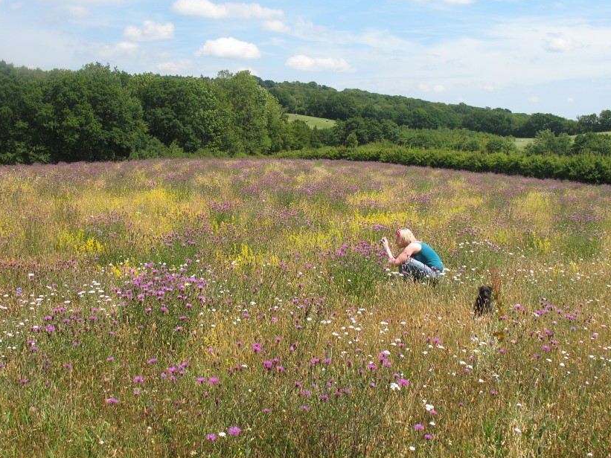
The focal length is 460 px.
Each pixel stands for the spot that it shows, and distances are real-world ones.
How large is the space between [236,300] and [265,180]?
10.2m

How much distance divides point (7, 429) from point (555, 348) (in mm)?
4167

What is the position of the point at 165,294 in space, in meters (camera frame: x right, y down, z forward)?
(-1.31, 0.61, 4.26)

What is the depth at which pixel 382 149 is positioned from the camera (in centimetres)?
3403

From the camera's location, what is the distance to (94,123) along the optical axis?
35.4 m

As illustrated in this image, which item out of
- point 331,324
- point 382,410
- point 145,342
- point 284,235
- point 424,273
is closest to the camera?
point 382,410

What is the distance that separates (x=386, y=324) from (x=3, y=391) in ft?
10.3

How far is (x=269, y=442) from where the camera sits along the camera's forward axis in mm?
2660

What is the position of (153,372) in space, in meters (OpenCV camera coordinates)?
(-1.09, 1.03, 3.25)

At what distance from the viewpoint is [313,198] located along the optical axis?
11.8m

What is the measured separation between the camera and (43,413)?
2716mm

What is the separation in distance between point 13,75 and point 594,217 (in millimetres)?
38727

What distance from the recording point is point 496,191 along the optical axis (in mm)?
15339

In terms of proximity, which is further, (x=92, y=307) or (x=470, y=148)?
(x=470, y=148)

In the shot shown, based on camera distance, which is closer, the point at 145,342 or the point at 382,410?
the point at 382,410

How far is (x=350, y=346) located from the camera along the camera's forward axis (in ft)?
12.8

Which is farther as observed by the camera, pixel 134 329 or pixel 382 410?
pixel 134 329

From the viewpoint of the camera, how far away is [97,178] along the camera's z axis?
14.5 meters

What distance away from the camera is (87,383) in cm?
316

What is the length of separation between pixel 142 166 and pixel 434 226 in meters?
13.4

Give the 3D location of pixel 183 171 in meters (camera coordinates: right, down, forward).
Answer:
(-4.43, -2.09, 16.78)

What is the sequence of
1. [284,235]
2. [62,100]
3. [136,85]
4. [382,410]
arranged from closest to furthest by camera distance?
[382,410] → [284,235] → [62,100] → [136,85]

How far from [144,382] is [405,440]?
1.78 metres
